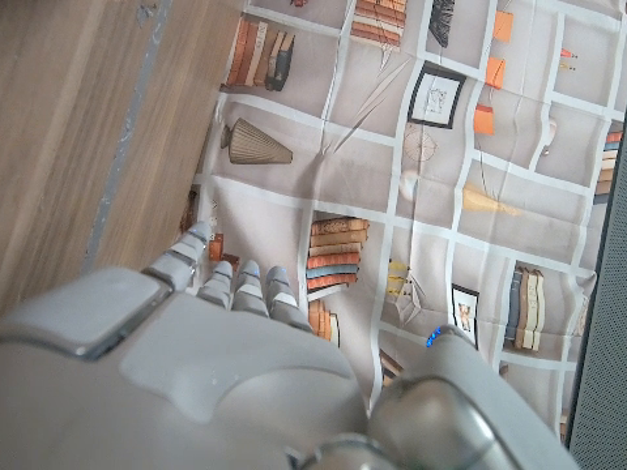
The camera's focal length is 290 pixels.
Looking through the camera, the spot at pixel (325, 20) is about 58 cm away.
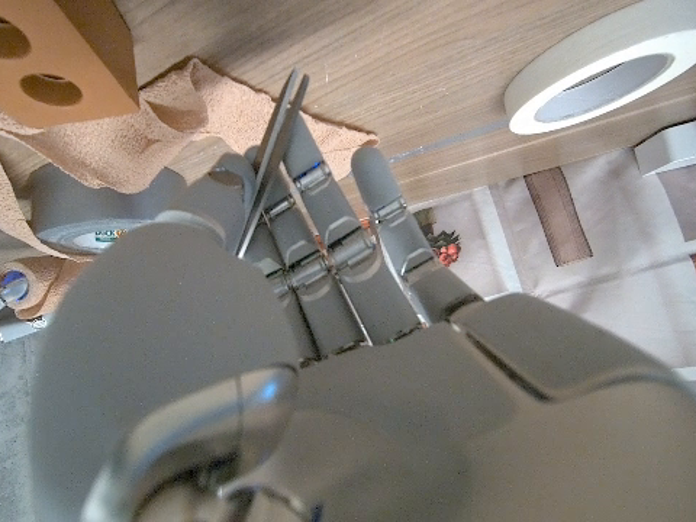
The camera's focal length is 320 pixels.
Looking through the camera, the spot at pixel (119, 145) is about 19 cm away.
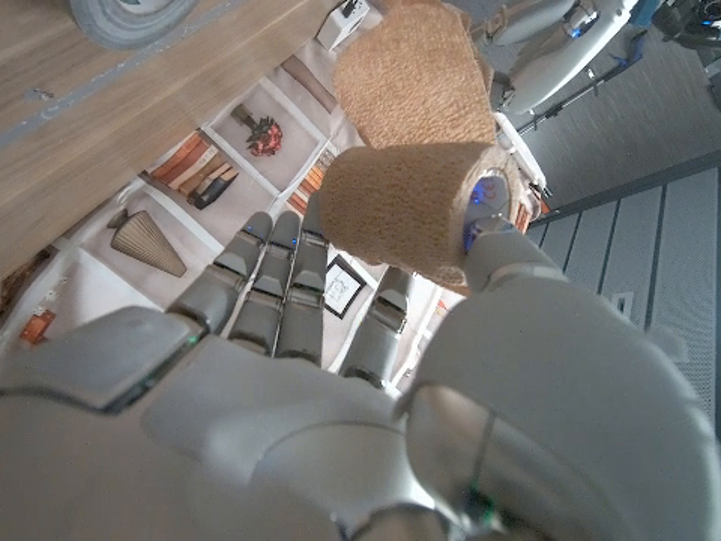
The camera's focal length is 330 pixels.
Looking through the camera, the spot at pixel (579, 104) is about 185 cm away.
